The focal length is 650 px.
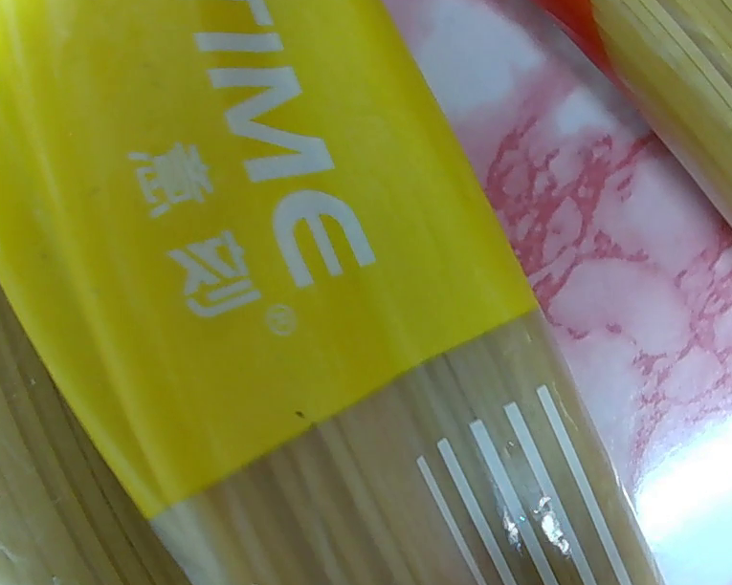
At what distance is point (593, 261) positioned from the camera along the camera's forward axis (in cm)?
10.4

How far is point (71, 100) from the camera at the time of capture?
0.236ft

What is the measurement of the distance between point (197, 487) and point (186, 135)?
0.041 m

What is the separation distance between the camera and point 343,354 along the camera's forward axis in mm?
76

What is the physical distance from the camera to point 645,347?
0.102 metres

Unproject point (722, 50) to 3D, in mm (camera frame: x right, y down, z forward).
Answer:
(47, -34, 73)

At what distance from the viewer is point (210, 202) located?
0.074 m

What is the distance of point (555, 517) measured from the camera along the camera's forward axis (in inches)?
3.29

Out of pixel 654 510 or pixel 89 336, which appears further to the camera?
pixel 654 510

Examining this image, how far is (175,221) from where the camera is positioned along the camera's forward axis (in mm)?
73

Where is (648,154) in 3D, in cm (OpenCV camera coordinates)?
(4.7, -2.4, 10.1)

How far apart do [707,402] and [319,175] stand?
76 mm

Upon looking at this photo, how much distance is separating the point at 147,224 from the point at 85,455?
0.149ft

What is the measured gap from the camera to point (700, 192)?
0.326 ft

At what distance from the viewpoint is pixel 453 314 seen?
0.269ft

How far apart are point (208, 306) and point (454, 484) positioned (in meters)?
0.037

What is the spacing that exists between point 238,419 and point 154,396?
0.033 feet

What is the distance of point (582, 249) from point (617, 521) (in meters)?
0.046

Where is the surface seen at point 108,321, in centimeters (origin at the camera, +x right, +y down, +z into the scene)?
(-2.9, 0.3, 6.9)

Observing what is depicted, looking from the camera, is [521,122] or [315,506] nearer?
[315,506]

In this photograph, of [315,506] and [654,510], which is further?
[654,510]
